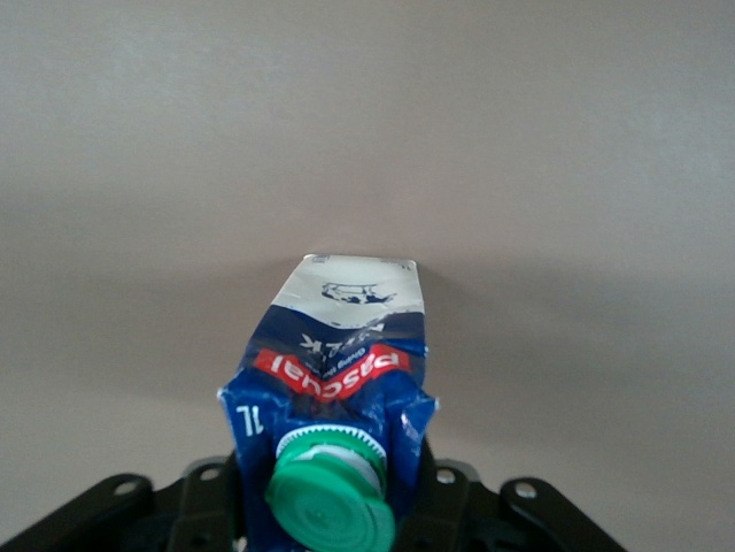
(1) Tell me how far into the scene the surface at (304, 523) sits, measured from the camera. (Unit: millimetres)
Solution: Maybe 114 millimetres.
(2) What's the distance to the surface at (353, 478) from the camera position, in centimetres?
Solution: 11 centimetres.
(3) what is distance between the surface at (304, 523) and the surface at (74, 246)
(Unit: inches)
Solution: Estimated: 11 inches.
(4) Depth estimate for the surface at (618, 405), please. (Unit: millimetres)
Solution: The camera is 318 millimetres from the surface at (618, 405).
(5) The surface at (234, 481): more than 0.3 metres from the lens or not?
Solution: Nope
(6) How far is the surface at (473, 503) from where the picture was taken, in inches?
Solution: I'd estimate 4 inches.
